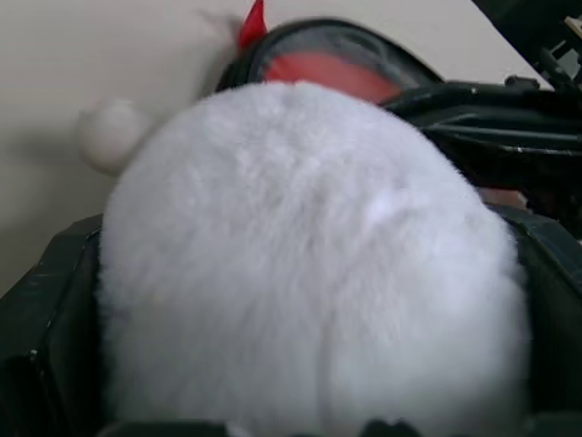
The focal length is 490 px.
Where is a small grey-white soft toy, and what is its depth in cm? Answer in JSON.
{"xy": [309, 278], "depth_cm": 6.5}
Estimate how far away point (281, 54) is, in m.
0.19
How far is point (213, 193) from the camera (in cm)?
7.0
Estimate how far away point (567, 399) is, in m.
0.07
